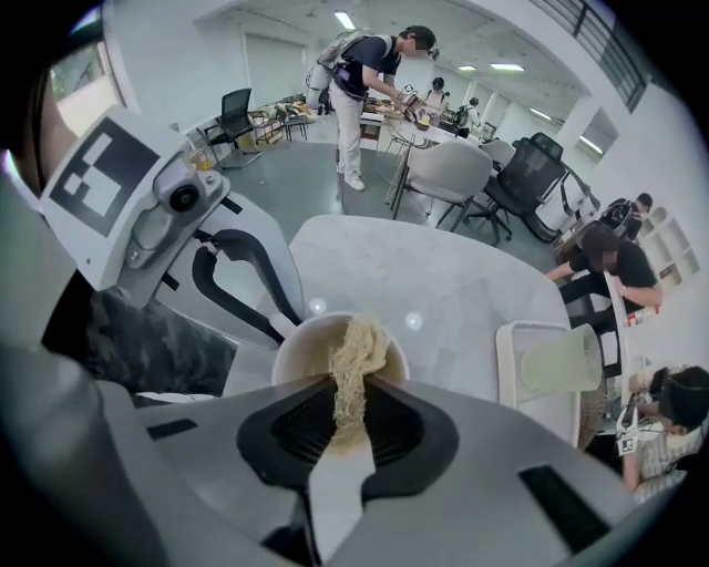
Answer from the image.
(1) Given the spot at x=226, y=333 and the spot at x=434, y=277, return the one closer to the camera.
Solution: Weighing the spot at x=226, y=333 against the spot at x=434, y=277 for camera distance, the nearer is the spot at x=226, y=333.
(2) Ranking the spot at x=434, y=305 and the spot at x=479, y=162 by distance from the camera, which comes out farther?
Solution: Comparing the spot at x=434, y=305 with the spot at x=479, y=162, the object at greater depth is the spot at x=479, y=162.
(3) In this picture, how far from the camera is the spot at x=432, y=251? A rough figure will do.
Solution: The distance from the camera to the spot at x=432, y=251 is 10 inches.
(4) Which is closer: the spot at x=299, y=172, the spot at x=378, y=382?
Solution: Between the spot at x=378, y=382 and the spot at x=299, y=172, the nearer to the camera turns out to be the spot at x=378, y=382.
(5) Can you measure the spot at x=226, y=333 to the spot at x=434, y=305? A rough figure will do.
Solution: Measured point to point, the spot at x=226, y=333 and the spot at x=434, y=305 are 9 inches apart.
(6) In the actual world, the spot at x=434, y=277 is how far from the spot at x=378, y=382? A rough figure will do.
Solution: A straight line from the spot at x=434, y=277 to the spot at x=378, y=382 would be 8 inches long.
